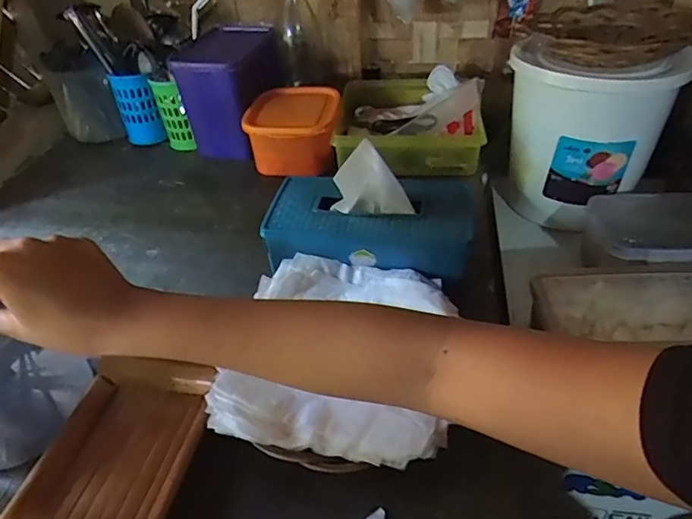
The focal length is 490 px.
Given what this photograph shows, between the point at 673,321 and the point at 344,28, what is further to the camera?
the point at 344,28

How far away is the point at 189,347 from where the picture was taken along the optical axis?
0.339 metres

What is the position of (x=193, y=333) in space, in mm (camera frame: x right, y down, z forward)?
(-104, 51, 337)

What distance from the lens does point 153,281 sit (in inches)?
25.13

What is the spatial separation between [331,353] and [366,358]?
2.4 centimetres

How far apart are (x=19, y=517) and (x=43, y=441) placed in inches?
2.63

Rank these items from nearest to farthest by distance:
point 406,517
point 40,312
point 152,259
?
point 40,312 → point 406,517 → point 152,259

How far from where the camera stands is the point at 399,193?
0.556 meters

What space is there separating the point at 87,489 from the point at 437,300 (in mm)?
365

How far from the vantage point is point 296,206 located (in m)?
0.591

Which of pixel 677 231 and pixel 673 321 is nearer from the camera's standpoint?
pixel 673 321

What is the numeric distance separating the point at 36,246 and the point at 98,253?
4.0cm

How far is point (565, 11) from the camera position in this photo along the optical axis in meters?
0.779

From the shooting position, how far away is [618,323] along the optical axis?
23.21 inches

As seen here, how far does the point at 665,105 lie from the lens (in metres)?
0.662

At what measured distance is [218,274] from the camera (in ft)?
2.035

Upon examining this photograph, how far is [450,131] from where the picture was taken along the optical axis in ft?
2.776

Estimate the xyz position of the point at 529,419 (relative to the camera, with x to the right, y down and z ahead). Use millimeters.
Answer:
(102, 89, 275)

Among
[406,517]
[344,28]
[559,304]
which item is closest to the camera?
[406,517]

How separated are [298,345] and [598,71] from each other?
0.580 meters

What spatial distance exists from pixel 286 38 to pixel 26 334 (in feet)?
2.191

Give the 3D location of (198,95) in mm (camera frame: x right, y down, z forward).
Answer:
(-236, -262, 790)

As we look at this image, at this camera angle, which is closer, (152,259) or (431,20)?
(152,259)
